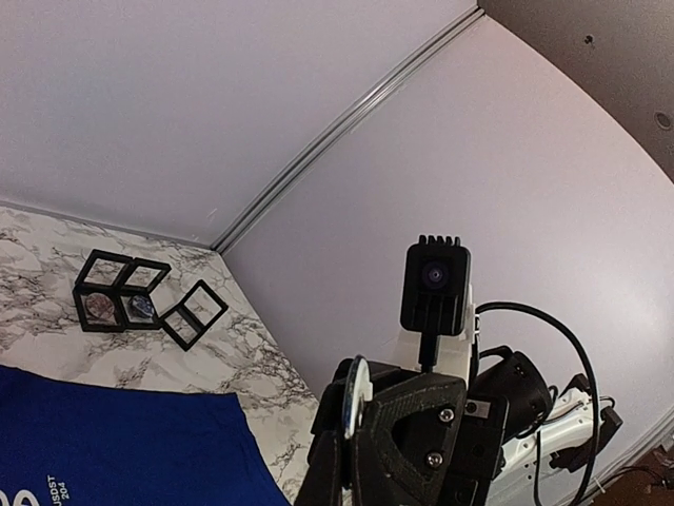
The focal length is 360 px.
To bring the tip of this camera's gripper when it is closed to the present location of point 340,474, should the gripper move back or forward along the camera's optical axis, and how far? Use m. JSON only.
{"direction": "back", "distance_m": 0.020}

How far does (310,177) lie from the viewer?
85.0 centimetres

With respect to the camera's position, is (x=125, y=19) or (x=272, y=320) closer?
(x=125, y=19)

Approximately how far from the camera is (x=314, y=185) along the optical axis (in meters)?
0.84

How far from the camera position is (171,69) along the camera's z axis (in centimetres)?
44.1

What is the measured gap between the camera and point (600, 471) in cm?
54.0

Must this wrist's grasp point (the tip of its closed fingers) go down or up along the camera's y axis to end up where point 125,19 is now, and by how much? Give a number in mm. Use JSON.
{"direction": "up", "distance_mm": 367}

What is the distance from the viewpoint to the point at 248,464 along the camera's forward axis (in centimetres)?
43.7

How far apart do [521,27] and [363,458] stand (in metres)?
2.52

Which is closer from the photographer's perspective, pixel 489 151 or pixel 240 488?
pixel 240 488

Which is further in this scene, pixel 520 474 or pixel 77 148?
pixel 77 148

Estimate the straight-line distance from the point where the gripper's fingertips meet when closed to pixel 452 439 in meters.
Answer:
0.08

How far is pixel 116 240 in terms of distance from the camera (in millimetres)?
550

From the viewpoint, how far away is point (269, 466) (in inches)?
18.54

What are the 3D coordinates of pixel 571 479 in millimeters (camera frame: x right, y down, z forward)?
(493, 475, 559)

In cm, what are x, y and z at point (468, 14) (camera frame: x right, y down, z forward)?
(32.3, -63.7, 73.4)

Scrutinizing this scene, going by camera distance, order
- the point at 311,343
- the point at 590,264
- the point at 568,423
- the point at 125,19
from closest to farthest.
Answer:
the point at 568,423, the point at 125,19, the point at 590,264, the point at 311,343

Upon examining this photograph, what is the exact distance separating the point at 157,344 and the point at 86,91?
387mm

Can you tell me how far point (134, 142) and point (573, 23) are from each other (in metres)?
2.28

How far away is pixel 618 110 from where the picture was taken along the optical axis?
1.52 m

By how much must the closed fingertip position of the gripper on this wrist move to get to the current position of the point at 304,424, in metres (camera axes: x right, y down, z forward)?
(-0.076, 0.262, 0.537)

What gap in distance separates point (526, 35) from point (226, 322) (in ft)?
7.64

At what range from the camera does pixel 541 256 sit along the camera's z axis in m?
0.66

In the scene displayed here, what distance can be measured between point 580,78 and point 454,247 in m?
2.23

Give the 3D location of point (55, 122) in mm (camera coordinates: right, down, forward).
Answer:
(-410, -194, 363)

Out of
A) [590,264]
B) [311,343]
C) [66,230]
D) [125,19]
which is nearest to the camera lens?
[125,19]

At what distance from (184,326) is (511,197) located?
687 millimetres
